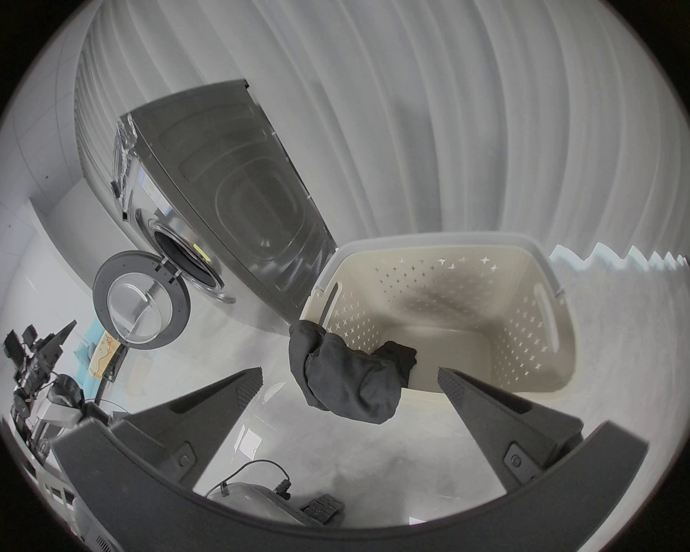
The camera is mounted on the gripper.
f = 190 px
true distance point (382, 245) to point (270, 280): 31.6 cm.
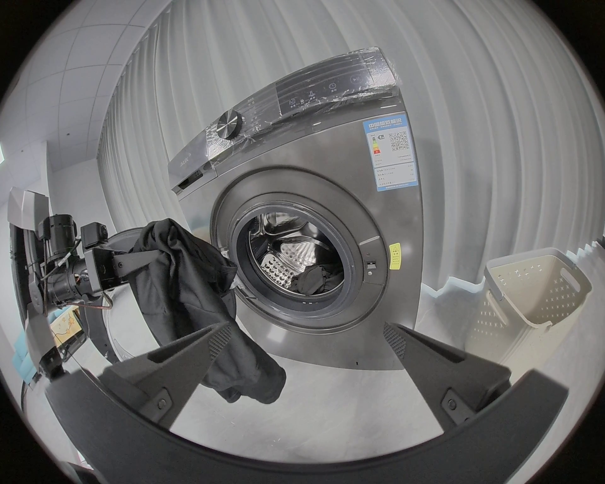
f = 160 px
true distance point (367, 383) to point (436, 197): 73.5 cm.
